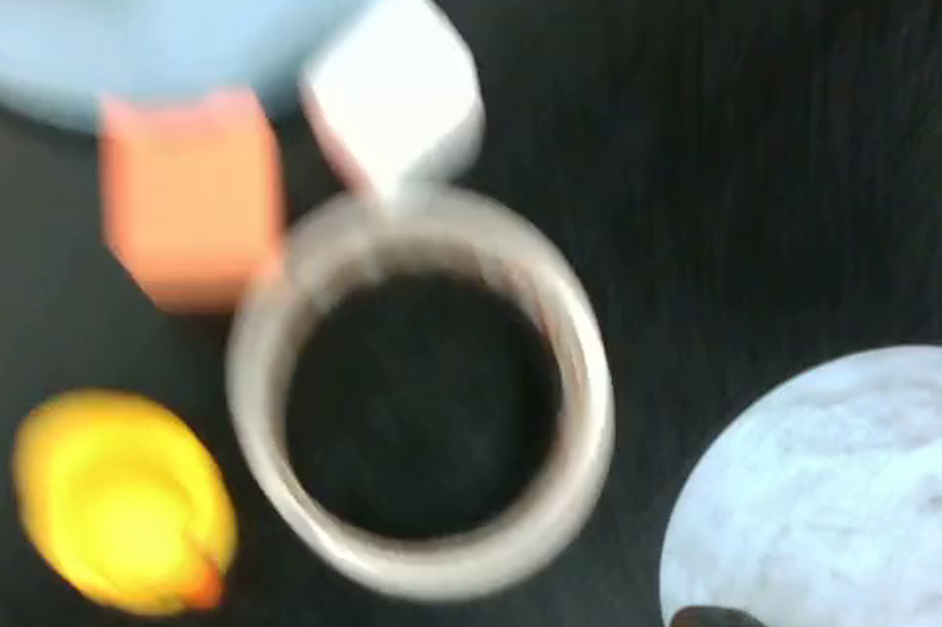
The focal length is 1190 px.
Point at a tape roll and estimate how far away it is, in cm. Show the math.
Location: (421, 417)
Endpoints: (407, 196), (434, 600)
Size in the image = √((434 − 407)² + (600 − 196)²) = 405 px
True size ≈ 10.6 cm
Distance from the camera = focal length × true size ÷ size in the image = 1190 × 10.6 ÷ 405 = 31.1 cm
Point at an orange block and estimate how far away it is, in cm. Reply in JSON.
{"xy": [189, 197], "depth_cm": 30.0}
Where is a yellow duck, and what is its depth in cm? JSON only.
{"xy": [126, 506], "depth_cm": 29.7}
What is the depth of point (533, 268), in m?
0.310
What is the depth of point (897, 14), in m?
0.337
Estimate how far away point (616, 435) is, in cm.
31.7
